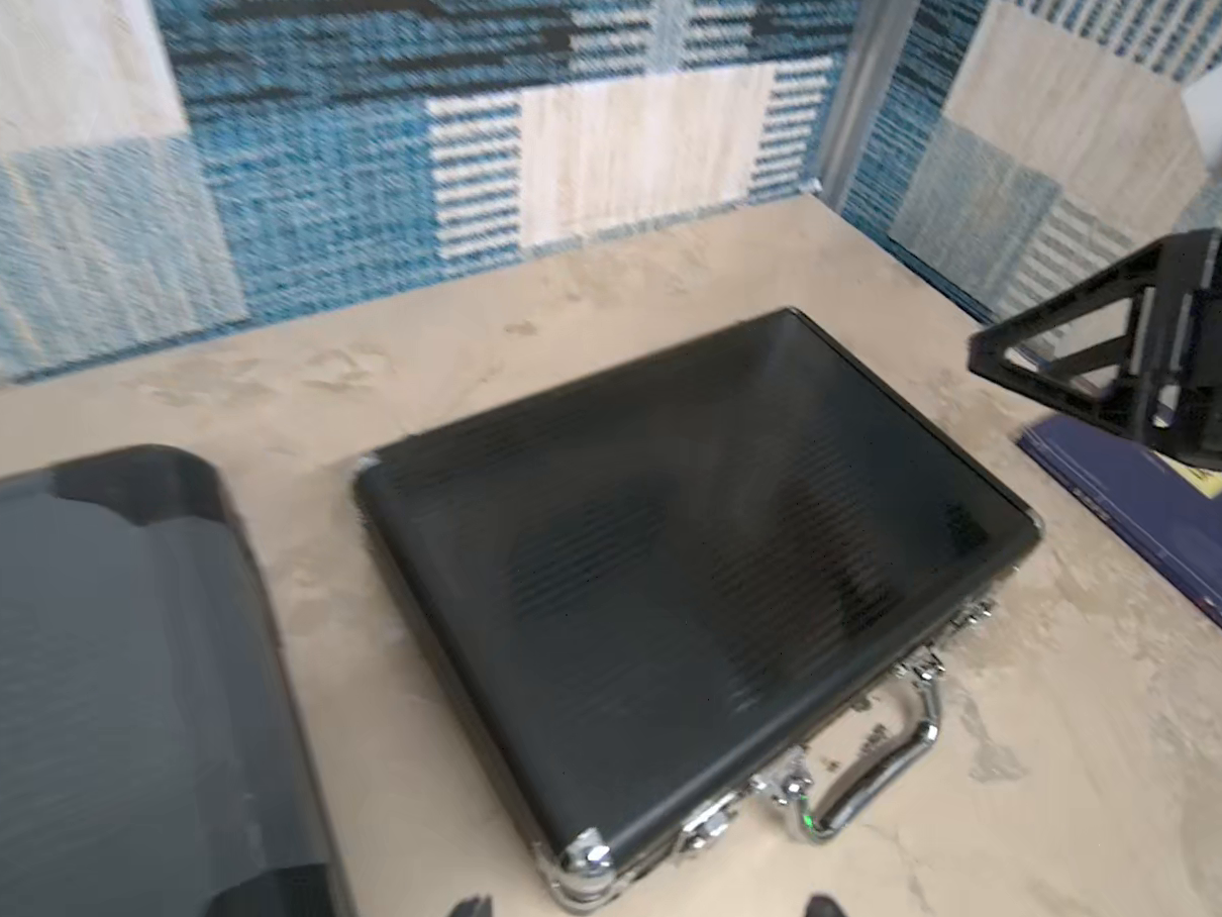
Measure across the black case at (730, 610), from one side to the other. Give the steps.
Physical size ≈ 23.8 cm
Edge pixels: (645, 357), (801, 817)
Apparent size = √((801 − 645)² + (817 − 357)²) = 486 px
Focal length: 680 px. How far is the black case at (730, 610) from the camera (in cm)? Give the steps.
Depth = focal length × physical size ÷ apparent size = 680 × 23.8 ÷ 486 = 33.3 cm
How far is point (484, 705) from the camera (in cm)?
25.7
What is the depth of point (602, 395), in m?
0.363
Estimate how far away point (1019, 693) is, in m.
0.371
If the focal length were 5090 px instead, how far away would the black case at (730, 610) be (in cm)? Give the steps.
Depth = focal length × physical size ÷ apparent size = 5090 × 23.8 ÷ 486 = 249.3 cm
